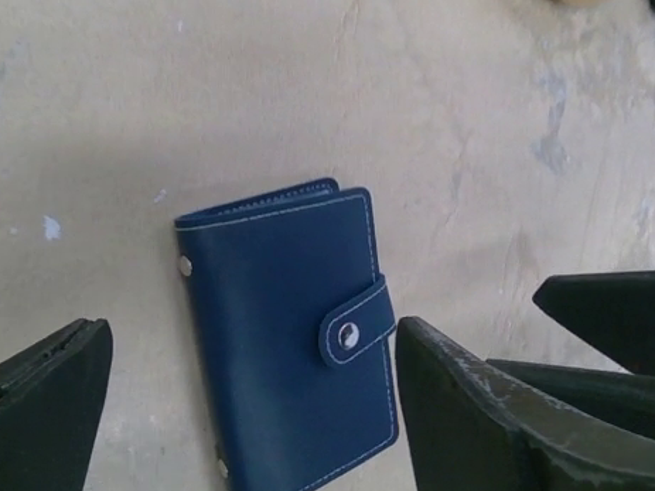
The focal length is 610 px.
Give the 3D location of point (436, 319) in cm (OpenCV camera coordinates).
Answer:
(5.0, 3.4, 28.8)

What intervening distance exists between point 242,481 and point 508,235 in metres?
0.189

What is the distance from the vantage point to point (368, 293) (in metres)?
0.230

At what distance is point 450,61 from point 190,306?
0.565ft

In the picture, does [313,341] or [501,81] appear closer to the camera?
[313,341]

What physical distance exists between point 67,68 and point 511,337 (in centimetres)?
24.9

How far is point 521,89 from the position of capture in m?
0.327

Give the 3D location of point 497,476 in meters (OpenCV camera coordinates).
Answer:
(0.023, 0.031, 0.085)

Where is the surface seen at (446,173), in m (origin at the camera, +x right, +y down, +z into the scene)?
(0.055, -0.034, 0.290)

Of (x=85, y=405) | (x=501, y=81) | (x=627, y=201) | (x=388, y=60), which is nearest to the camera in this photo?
(x=85, y=405)

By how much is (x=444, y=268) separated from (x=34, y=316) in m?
0.184

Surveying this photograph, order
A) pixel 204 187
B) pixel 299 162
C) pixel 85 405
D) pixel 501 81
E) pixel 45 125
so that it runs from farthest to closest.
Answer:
pixel 501 81 > pixel 299 162 > pixel 204 187 > pixel 45 125 > pixel 85 405

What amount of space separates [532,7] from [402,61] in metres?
0.109

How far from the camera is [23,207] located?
0.173 meters

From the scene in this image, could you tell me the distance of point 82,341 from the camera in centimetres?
12.2

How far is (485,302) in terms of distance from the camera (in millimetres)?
312

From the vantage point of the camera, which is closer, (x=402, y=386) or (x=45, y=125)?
(x=402, y=386)

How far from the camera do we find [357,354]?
0.225 meters

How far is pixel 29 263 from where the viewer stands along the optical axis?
17.4 centimetres

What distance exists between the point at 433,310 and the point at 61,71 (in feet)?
0.619

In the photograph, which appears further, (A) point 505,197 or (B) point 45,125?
(A) point 505,197

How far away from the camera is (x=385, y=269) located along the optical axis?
0.267 metres

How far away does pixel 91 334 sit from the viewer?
0.129m
